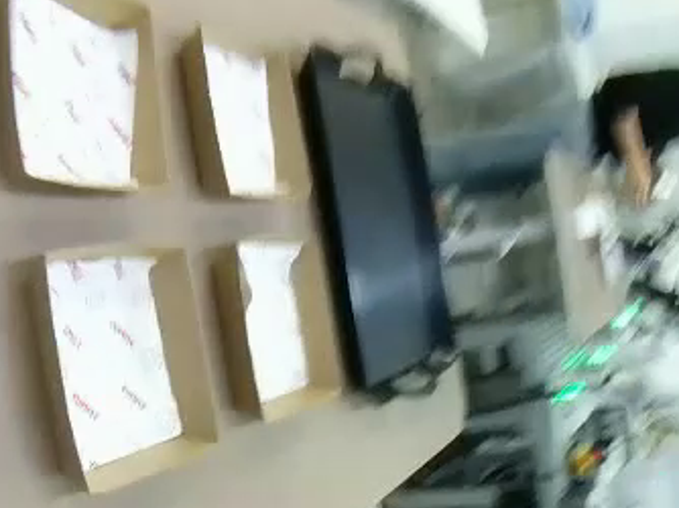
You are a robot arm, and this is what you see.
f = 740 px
[request] What's the range from the camera to the surface at (371, 244)? Measure in mm. Reply in plain English.
[reply] Roughly 852 millimeters from the viewpoint.
[request] Tell me the distance from the camera to the surface at (653, 19). Measure in mm. Reply in plain English.
[reply] It's 4155 millimeters away.
[request] Guess how far the surface at (25, 92) is from the lens. Measure in mm. Reply in plain English.
[reply] The surface at (25, 92) sits about 444 millimeters away.
[request] Identify whichever of the surface at (155, 460) and the surface at (661, 11) lies farther from the camera. Reply in plain English.
[reply] That's the surface at (661, 11).
[request] Depth check: which is nearer the camera, the surface at (17, 326) or the surface at (513, 104)? Reply in plain English.
[reply] The nearer one is the surface at (17, 326).
[request] Find the real distance, not the image one, between the surface at (25, 92) and the surface at (155, 460). Measure in mm. Reply in plain English.
[reply] Close to 259 millimeters.
